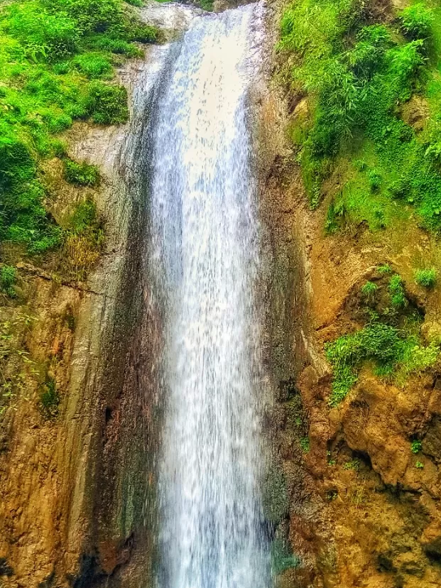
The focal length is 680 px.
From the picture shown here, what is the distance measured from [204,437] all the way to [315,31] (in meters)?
10.2

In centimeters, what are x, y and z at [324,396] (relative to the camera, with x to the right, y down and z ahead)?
(192, 191, 1256)

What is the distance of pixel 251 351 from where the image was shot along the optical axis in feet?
46.4

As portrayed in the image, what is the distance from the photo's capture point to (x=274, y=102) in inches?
709

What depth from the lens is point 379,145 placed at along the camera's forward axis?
14.3 meters

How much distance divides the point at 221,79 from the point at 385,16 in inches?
212

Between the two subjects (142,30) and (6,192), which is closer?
(6,192)

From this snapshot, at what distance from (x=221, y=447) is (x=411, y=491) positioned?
3885mm

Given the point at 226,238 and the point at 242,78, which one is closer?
the point at 226,238

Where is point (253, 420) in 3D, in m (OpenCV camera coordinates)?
(0.65, 2.52, 13.46)

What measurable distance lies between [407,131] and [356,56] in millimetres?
2204

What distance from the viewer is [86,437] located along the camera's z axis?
12312mm

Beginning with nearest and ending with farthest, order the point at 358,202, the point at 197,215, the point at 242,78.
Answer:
the point at 358,202, the point at 197,215, the point at 242,78

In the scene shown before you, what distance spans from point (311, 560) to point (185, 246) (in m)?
7.55

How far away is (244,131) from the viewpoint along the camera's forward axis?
17706 mm

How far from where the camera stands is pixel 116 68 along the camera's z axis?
20.8 metres

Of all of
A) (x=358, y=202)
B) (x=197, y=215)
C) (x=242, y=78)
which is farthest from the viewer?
(x=242, y=78)

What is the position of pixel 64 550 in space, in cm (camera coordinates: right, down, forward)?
(-265, 436, 1116)

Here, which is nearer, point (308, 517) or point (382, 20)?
point (308, 517)

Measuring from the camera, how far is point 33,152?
16172 mm

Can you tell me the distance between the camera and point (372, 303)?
12.5 metres

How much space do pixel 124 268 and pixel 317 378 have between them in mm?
4976

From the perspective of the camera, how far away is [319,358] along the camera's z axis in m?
12.9
